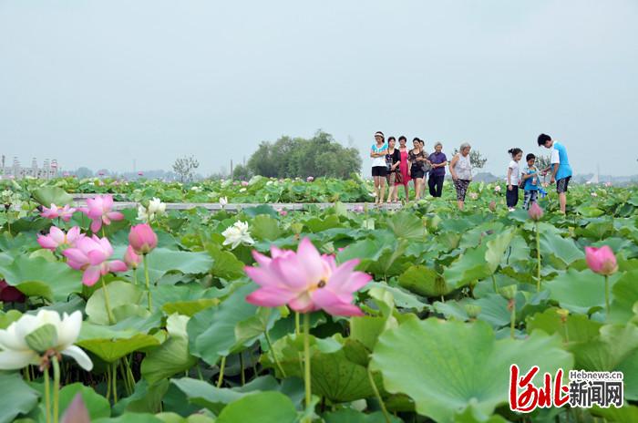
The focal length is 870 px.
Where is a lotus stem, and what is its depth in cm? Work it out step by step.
Pixel: (306, 360)
Edge pixels: (305, 313), (308, 420)
Apparent span = √((308 − 305)² + (420 − 313)²) = 107 px
Real span ≈ 20.8 cm
Depth = focal length × real span / apparent span = 870 × 20.8 / 107 = 169.1 cm
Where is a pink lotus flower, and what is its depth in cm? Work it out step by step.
Pixel: (305, 281)
Edge pixels: (246, 273), (360, 288)
Apparent span = √((360 − 246)² + (288 − 273)²) = 115 px
Real span ≈ 22.1 cm
Depth = focal length × real span / apparent span = 870 × 22.1 / 115 = 167.2 cm
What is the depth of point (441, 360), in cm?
174.5
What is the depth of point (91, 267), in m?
1.934
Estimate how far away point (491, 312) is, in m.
1.980
